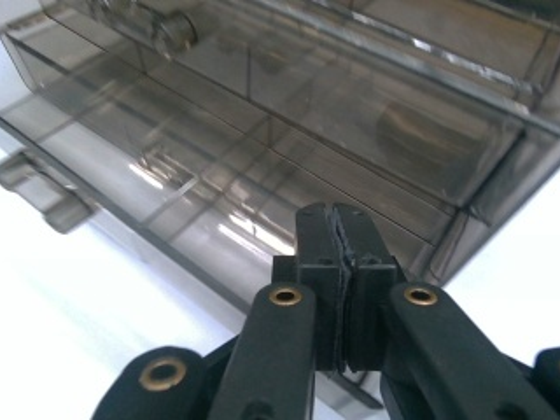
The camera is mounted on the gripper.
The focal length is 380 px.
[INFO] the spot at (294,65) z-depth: 0.103 metres
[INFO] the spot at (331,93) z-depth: 0.102 metres
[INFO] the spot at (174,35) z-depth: 0.112 metres
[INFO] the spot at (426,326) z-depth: 0.061 metres
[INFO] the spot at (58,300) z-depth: 0.152 metres
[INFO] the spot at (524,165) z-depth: 0.079 metres
